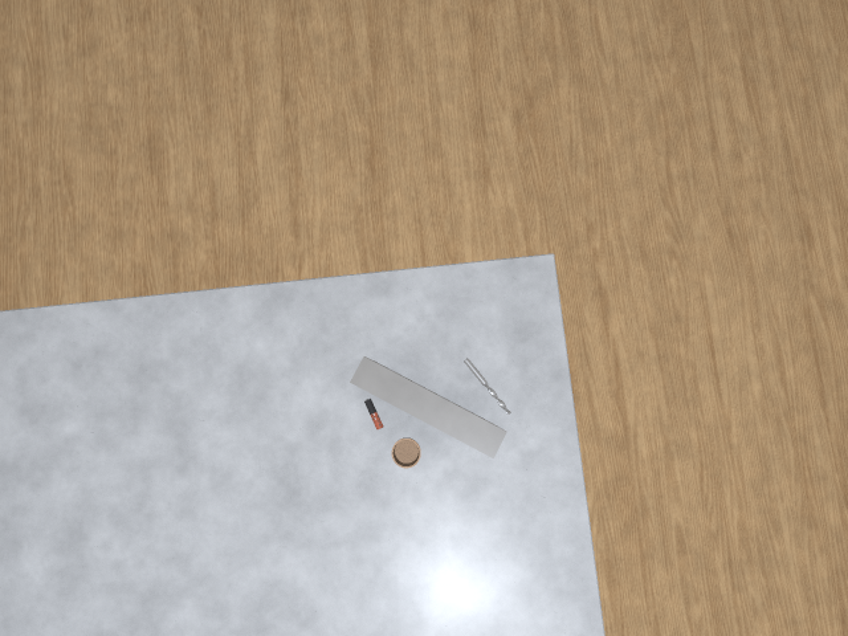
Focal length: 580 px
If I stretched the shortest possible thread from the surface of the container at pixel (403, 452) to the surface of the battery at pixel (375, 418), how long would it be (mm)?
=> 28mm
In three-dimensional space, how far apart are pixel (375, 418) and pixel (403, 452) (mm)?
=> 61mm
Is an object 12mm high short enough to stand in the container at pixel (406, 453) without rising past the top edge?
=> yes
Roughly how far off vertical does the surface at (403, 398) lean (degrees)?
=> 90 degrees
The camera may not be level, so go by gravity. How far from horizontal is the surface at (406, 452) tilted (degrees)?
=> 0 degrees
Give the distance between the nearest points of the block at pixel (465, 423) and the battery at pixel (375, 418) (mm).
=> 14mm
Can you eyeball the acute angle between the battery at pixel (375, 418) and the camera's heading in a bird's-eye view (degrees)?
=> 28 degrees
